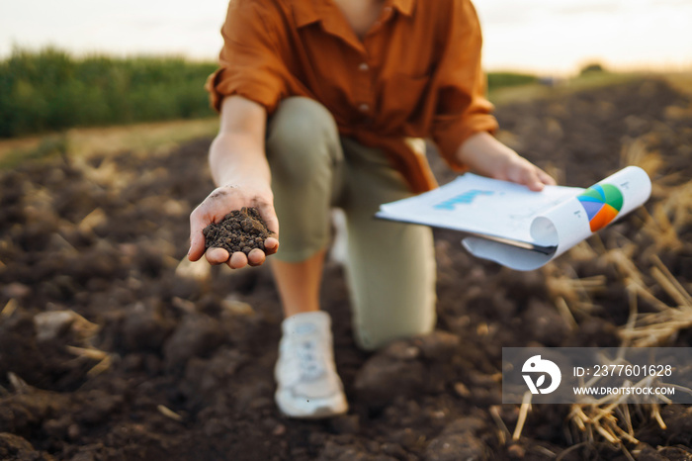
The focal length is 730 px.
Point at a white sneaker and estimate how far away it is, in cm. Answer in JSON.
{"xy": [307, 369], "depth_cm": 101.6}
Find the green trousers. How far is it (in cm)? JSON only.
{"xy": [371, 239], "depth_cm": 111.1}
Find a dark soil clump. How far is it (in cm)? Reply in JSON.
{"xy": [237, 231], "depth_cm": 72.7}
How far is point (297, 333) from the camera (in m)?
1.042
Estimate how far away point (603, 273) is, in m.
1.287
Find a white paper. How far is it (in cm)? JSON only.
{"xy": [522, 214], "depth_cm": 85.3}
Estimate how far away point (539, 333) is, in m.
1.117
